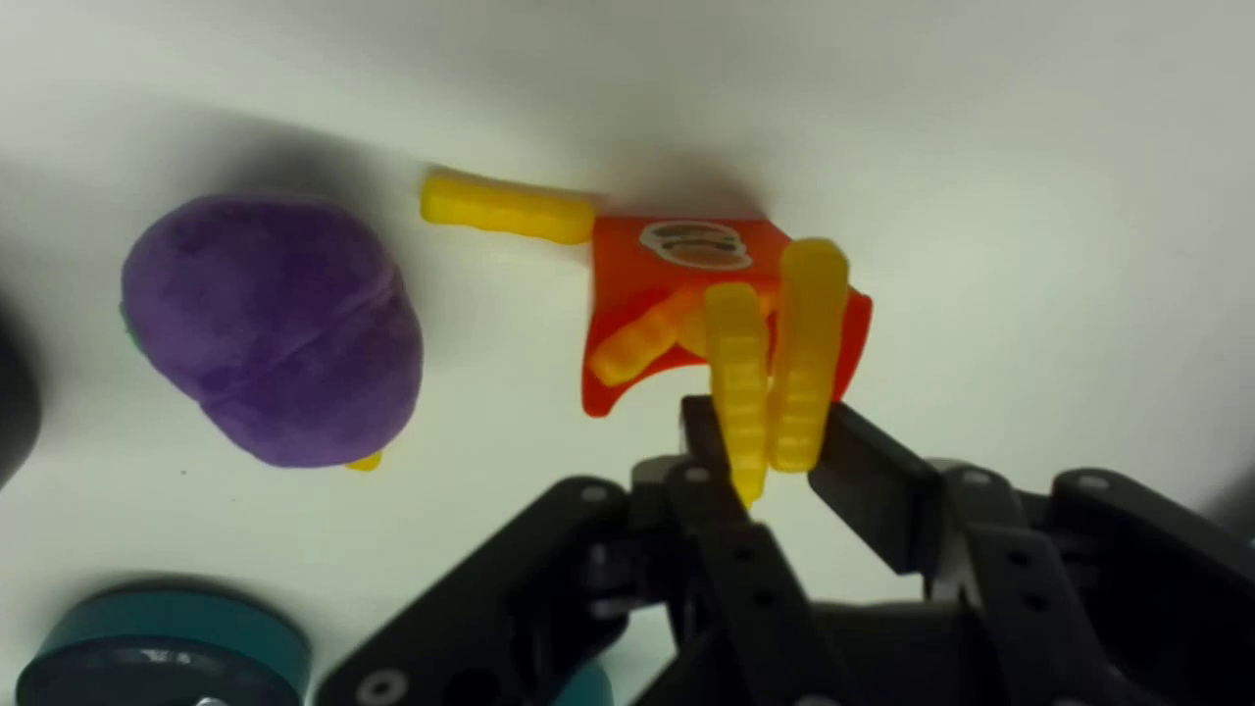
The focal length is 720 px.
Question: If you covered the half of the photo that does show the purple toy, which half would stay visible, right or left?
Answer: right

Question: If a robot asked for the item further left, in the camera's view, chose wrongly, which did it take, the purple toy or the yellow fry?
Answer: the yellow fry

